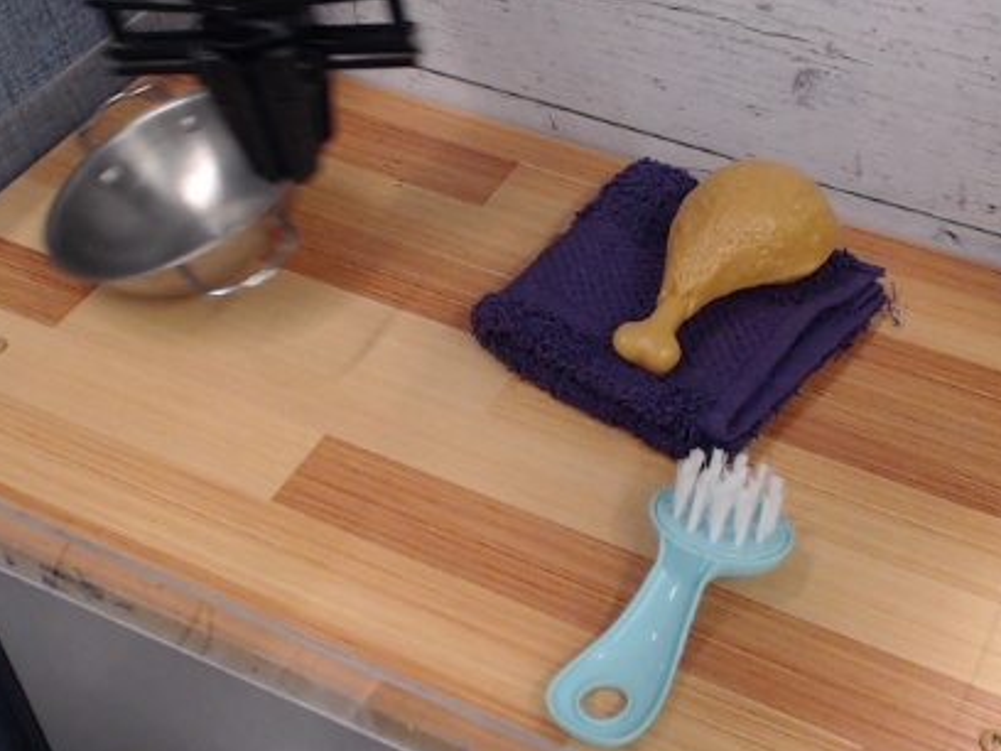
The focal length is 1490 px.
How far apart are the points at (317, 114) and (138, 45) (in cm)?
6.0
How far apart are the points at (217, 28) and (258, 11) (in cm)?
2.2
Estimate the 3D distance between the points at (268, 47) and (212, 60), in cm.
1.7
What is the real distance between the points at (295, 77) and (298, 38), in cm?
1.2
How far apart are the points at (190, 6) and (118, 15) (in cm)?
3.2
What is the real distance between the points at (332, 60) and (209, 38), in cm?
3.8
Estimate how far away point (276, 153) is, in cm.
49.6
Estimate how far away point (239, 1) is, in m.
0.444
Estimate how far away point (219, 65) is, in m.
0.457
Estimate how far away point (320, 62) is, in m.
0.463
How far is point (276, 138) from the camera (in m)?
0.496
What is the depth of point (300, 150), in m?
0.479
